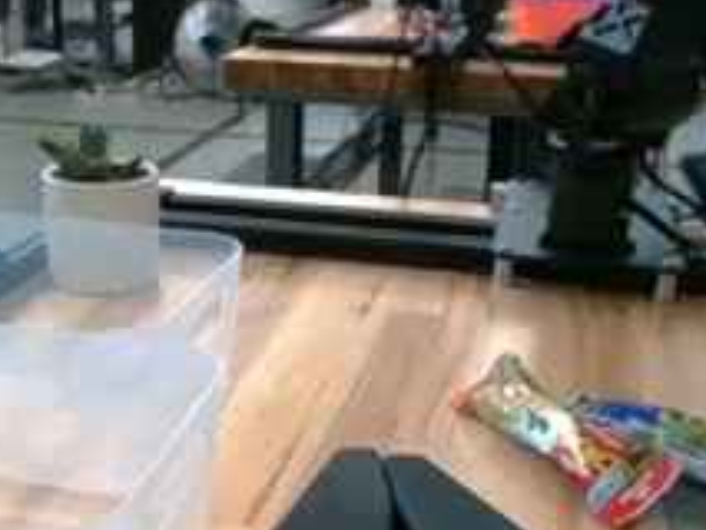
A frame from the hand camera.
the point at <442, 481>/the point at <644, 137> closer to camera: the point at <442, 481>
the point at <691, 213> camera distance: 791 mm
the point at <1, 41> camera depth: 4811 mm
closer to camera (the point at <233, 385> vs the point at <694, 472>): the point at <694, 472>
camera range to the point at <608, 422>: 498 mm
